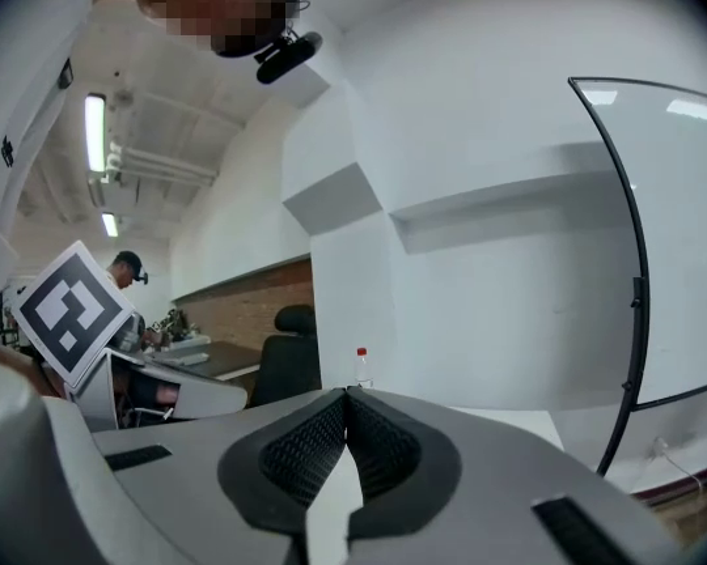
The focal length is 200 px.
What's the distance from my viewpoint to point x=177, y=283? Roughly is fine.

about 10 feet

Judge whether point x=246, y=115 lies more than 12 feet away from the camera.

no

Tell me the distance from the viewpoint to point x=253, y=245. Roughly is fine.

about 4 feet

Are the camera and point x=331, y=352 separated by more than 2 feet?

yes

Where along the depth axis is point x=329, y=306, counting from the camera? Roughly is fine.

about 3 feet

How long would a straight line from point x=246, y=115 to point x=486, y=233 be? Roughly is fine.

about 8 feet

